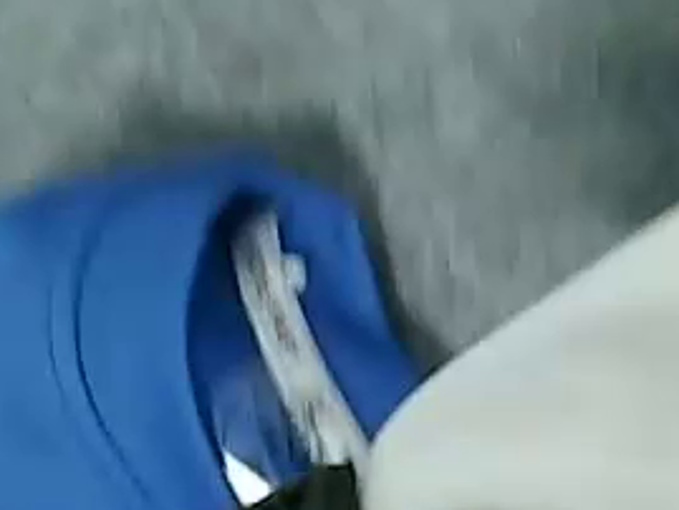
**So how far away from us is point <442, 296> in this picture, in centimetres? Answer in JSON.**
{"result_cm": 22.4}

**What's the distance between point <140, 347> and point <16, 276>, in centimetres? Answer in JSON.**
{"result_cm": 2.9}

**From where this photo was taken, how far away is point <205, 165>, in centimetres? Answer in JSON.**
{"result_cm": 22.0}

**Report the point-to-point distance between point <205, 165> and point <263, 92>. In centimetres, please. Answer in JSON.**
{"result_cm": 2.7}

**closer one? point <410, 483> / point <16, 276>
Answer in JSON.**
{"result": "point <410, 483>"}

